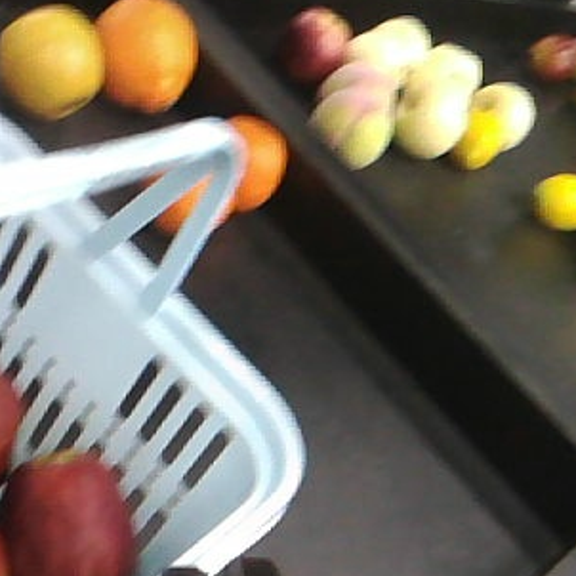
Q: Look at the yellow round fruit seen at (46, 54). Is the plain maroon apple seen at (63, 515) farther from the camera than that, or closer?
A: closer
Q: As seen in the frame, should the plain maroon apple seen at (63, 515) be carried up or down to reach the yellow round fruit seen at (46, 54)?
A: up
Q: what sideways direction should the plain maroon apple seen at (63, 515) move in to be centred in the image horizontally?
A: right
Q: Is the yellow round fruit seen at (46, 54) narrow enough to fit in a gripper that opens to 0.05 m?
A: no
